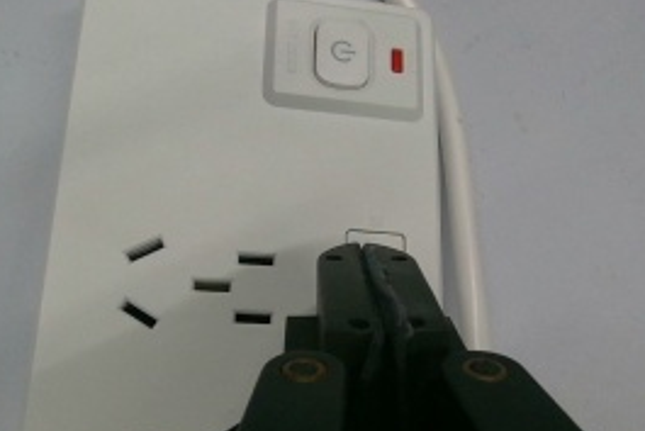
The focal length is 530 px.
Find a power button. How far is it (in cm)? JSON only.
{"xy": [341, 35], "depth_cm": 12.4}
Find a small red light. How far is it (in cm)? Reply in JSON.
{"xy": [395, 52], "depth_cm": 12.6}
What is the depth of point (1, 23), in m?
0.140
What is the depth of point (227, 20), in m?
0.123
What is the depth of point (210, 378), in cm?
10.7
